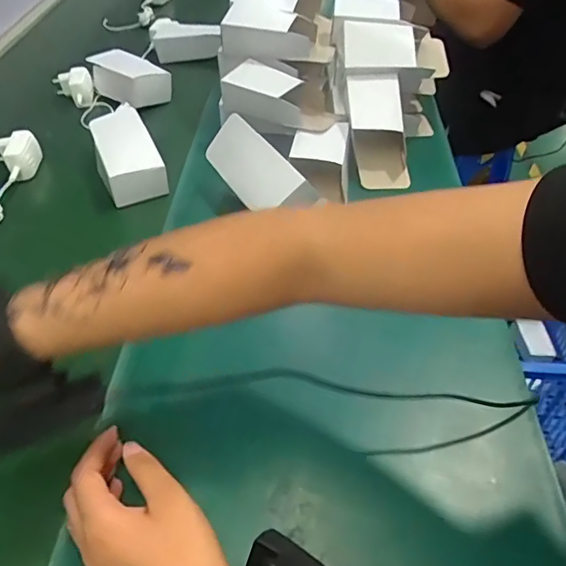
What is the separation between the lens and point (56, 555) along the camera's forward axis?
1.082 feet

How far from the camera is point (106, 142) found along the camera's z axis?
616 mm

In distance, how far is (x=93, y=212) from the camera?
1.986ft

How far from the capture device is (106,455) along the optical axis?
34.7 cm

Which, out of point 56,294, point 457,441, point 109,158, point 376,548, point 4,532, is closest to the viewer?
point 56,294

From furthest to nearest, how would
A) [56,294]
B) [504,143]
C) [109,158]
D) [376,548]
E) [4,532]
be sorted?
1. [504,143]
2. [109,158]
3. [4,532]
4. [376,548]
5. [56,294]

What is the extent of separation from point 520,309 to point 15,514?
50.9 centimetres

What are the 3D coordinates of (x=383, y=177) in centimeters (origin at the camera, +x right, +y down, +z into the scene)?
(12.3, -12.9, 62.3)

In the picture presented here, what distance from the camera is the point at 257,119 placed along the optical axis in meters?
0.651

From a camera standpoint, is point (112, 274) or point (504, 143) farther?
point (504, 143)

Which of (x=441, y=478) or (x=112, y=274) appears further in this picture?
(x=441, y=478)

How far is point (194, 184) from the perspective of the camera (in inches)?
24.81

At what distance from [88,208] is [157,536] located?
1.407 ft

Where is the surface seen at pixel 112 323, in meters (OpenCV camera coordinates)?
(-0.097, 0.023, 0.291)

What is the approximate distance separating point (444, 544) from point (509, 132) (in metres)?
1.019

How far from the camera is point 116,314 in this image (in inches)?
11.42

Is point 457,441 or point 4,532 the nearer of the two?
point 457,441

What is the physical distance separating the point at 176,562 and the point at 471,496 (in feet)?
0.694

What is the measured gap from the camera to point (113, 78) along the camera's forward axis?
75.8 centimetres

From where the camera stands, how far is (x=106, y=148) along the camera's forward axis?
2.003 feet

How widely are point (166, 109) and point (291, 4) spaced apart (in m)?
0.239

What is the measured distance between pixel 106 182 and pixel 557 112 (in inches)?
40.01

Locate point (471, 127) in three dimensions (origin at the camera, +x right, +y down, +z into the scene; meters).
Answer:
(0.422, -0.347, 1.138)
